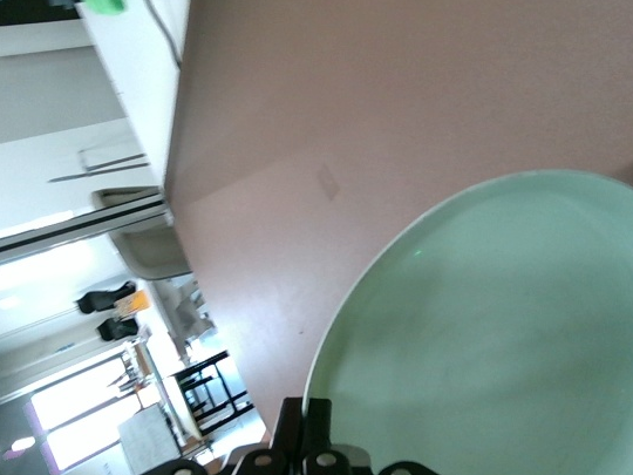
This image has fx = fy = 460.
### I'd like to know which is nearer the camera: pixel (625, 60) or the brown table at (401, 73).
pixel (625, 60)

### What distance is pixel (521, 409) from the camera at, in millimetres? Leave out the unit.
195

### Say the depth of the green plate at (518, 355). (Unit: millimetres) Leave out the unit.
188

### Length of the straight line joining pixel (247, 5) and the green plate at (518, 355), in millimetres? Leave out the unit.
364

